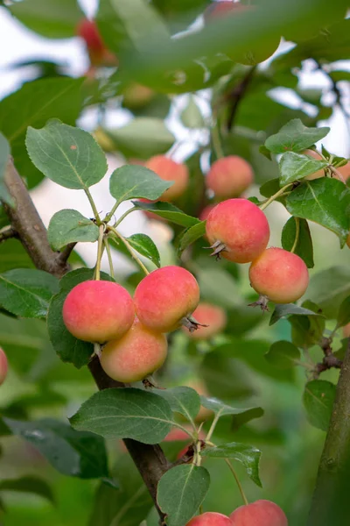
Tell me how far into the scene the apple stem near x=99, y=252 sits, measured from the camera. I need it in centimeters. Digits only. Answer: 43.2
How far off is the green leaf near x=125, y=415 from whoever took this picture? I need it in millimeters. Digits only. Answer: 448
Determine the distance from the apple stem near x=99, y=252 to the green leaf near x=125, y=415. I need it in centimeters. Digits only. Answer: 7.7
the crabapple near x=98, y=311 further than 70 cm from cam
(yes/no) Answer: No
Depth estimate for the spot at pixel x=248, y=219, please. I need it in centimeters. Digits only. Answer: 43.0
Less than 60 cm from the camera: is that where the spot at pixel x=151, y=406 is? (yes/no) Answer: Yes
